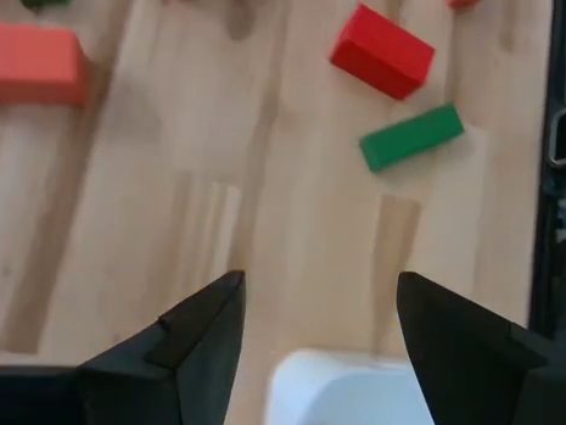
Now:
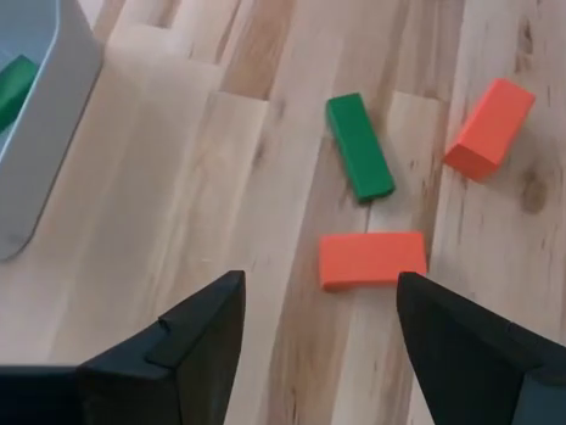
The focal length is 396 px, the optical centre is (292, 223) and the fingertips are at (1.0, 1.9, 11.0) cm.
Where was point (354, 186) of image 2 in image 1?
out of view
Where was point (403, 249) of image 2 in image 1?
[49, 50]
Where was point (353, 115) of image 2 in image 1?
out of view
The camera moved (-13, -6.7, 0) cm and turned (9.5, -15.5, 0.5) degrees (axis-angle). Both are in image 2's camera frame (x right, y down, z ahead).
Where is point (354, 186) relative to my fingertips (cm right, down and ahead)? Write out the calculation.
In image 1: out of view, so can't triangulate
Depth by eye ~ 26.0 cm
Right of the camera = (x - centre x) * depth / focal length = (354 - 292) * 26.0 / 396 = 4.1 cm
Down from the camera = (y - centre y) * depth / focal length = (186 - 223) * 26.0 / 396 = -2.4 cm
From the fingertips = (right, down, depth) - fingertips = (4.1, -2.4, 26.0) - (1.0, 1.9, 11.0) = (3.1, -4.3, 15.0) cm
Between the fingers? no
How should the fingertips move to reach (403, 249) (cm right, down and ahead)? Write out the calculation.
In image 1: (49, 50)
Lens distortion: small
Without the rotation = (49, 50) rotated by (-9.5, 15.5, -0.5) degrees = (185, 139)
Shift in x = 185 - 403 = -218 px
Pixels from centre = 185 - 292 = -107 px
Depth = (focal length * move right - pixels from centre * move ahead) / shift = (396 * (-13) - (-107) * 0) / (-218) = (-5148 - 0) / (-218) = -5148 / (-218) = 23.6 cm
Right of the camera = (x - centre x) * depth / focal length = (403 - 292) * 23.6 / 396 = 6.6 cm
Down from the camera = (y - centre y) * depth / focal length = (249 - 223) * 23.6 / 396 = 1.5 cm
From the fingertips = (right, down, depth) - fingertips = (6.6, 1.5, 23.6) - (1.0, 1.9, 11.0) = (5.6, -0.4, 12.6) cm
Between the fingers? no
